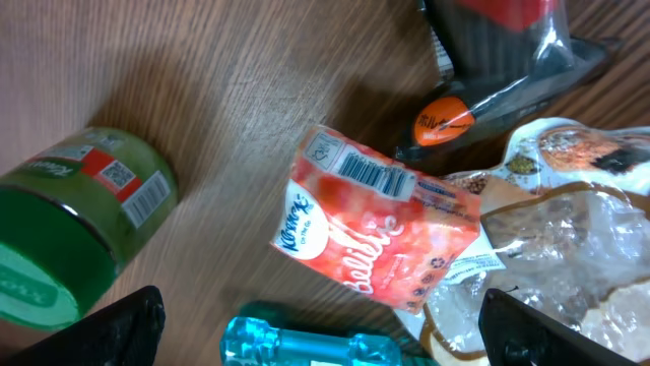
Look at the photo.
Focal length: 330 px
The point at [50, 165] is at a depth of 145 mm.
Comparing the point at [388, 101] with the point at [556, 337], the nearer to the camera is the point at [556, 337].
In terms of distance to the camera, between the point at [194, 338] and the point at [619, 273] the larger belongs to the point at [194, 338].
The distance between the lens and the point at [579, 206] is 134 mm.
